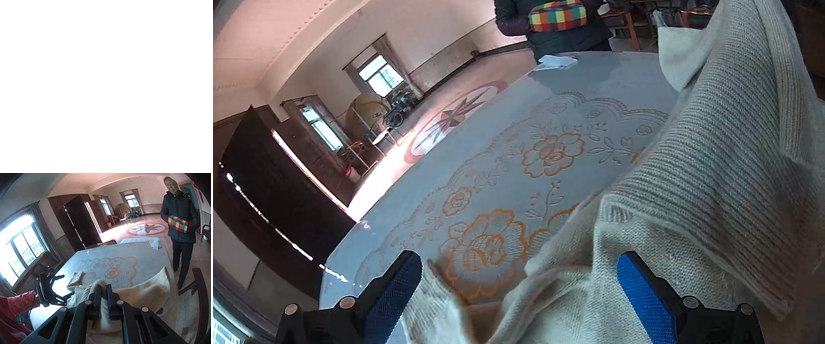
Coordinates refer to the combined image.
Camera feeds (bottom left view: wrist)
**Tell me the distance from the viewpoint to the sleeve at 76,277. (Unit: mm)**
Estimated at 540 mm.

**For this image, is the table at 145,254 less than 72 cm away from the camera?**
Yes

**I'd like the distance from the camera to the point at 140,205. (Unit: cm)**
I'd say 458 cm.

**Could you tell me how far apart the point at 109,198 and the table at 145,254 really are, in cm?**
It's about 712 cm.

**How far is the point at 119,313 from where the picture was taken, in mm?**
Roughly 66 mm.

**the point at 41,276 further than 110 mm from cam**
Yes

